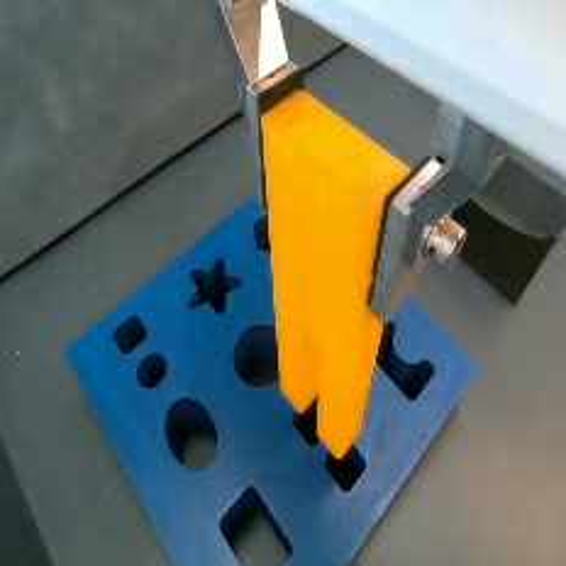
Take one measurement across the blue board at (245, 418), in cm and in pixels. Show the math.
True size: about 23.7 cm
Endpoints: (103, 322), (382, 511)
Size in pixels = sqrt((382 - 103)^2 + (511 - 322)^2) = 337 px
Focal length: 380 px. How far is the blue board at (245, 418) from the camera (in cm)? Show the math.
Depth = focal length * true size / size in pixels = 380 * 23.7 / 337 = 26.7 cm
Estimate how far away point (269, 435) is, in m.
0.268
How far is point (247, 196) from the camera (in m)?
0.438
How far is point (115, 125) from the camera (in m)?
0.420
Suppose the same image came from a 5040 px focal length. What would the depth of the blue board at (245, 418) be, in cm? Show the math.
Depth = focal length * true size / size in pixels = 5040 * 23.7 / 337 = 354.4 cm
